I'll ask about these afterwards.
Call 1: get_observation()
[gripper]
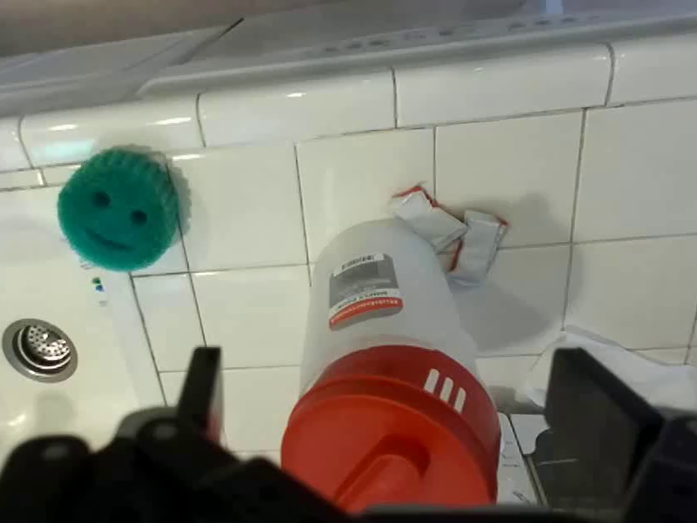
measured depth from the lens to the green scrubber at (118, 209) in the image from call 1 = 49.9cm
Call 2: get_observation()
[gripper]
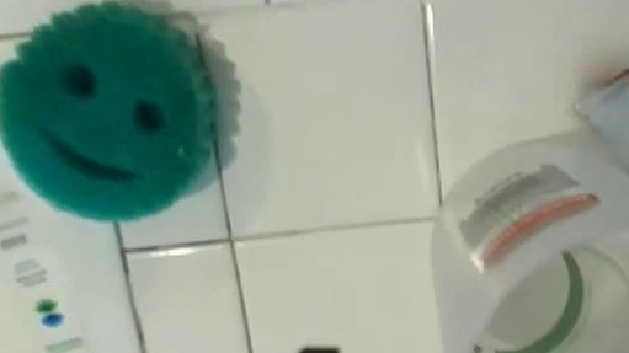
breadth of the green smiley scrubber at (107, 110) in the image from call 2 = 9.7cm
